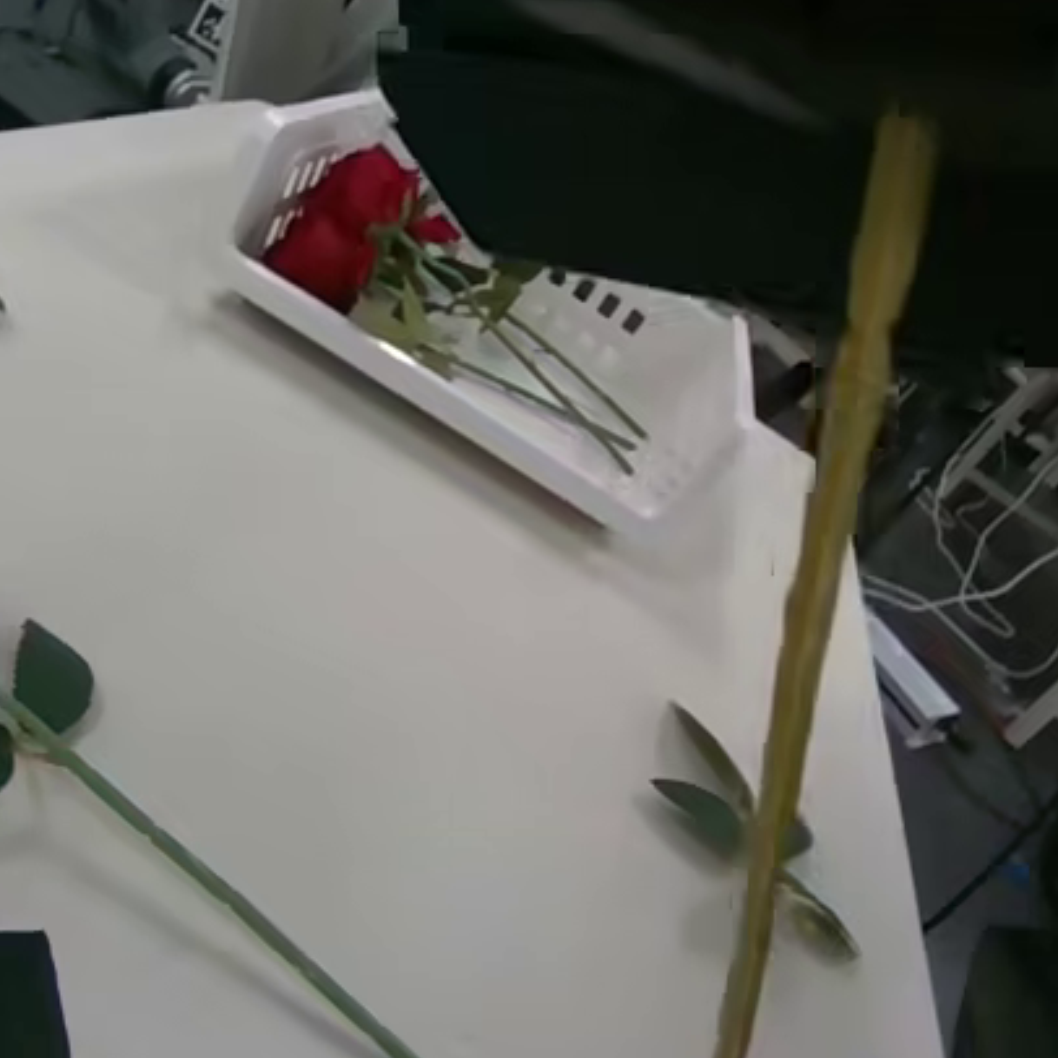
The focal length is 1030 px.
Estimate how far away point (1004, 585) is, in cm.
346.6
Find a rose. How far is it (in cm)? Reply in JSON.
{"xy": [334, 238], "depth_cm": 68.7}
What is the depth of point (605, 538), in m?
0.691
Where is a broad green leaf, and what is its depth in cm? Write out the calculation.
Pixel: (53, 678)
Edge pixels: (18, 650), (87, 710)
Size in pixels = sqrt((87 - 18)^2 + (710 - 650)^2) = 91 px
Physical size ≈ 3.2 cm
Distance from the camera = focal length * physical size / size in pixels = 1030 * 3.2 / 91 = 36.2 cm
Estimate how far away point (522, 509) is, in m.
0.658
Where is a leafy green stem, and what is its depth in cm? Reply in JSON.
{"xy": [29, 725], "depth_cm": 32.9}
